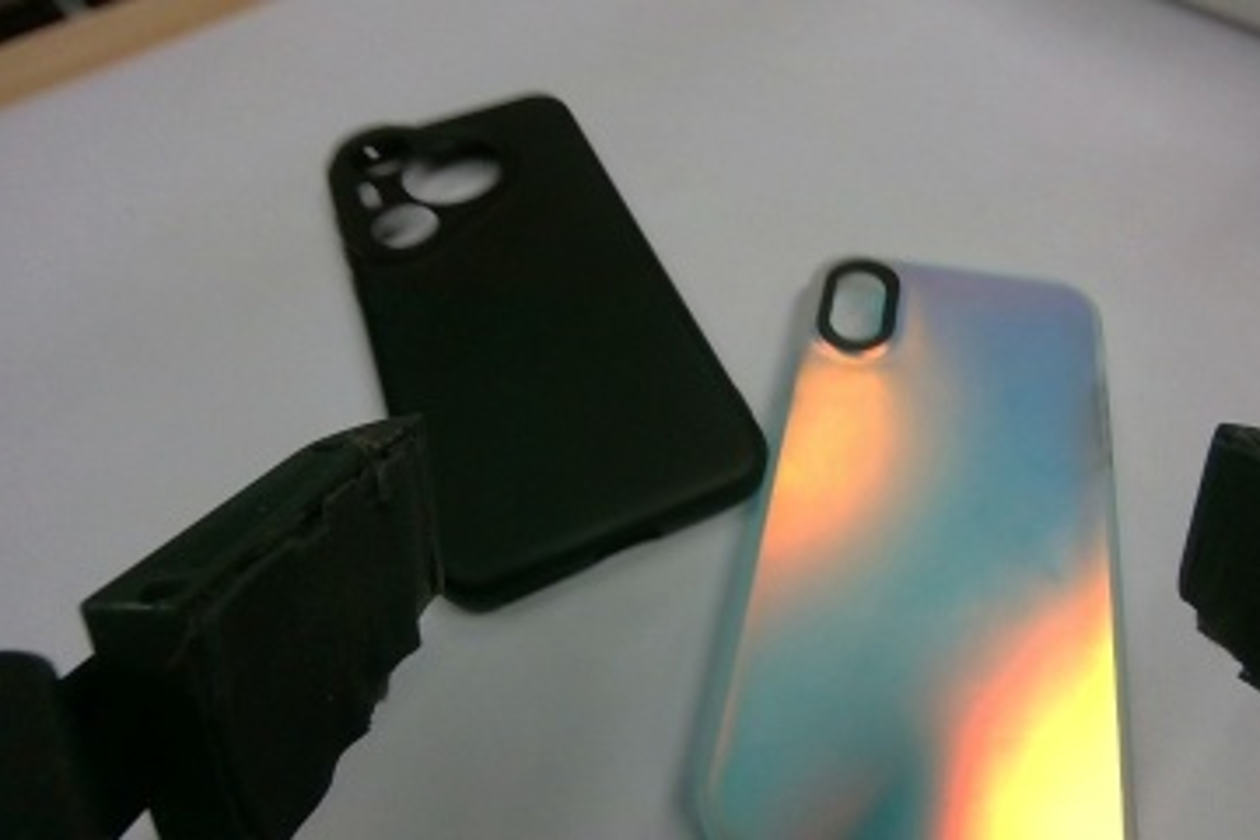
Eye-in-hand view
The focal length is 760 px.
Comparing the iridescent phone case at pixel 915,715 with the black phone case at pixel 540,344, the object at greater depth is the black phone case.
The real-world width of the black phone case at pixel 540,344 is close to 8 cm.
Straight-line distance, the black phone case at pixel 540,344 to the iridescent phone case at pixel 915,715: 12 cm.
